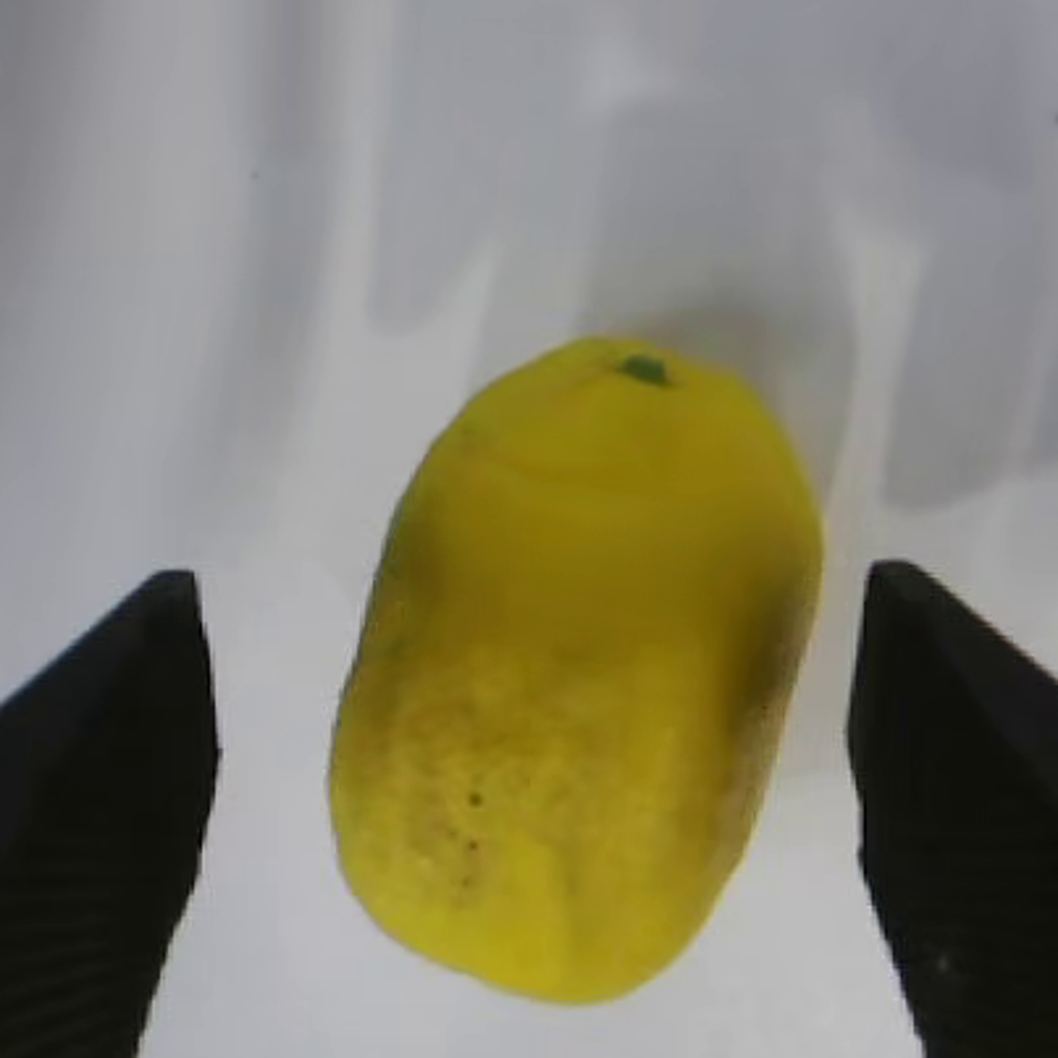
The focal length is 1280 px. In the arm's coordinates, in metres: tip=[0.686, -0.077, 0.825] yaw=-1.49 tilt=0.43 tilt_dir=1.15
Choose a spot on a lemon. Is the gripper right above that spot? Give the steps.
Lemon: at (578, 665)
Where the gripper would land: (523, 656)
Error right in the picture: about 0.007 m
Error up in the picture: about 0.002 m
Picture right, in the arm's axes = (cos(yaw), sin(yaw)) = (cos(-1.49), sin(-1.49)) = (0.081, -0.997)
Picture up, in the arm's axes = (-sin(yaw), cos(yaw)) = (0.997, 0.081)
Move = error right * picture right + error up * picture up = 0.007 * (0.081, -0.997) + 0.002 * (0.997, 0.081) = (0.003, -0.007) m
Target = tip + move = (0.686, -0.077) + (0.003, -0.007) = (0.689, -0.084) m
Length of the move = sqrt(0.003^2 + (-0.007)^2) = 0.008 m
Lined up (within 0.02 m)? 0.008 < 0.02, so yes
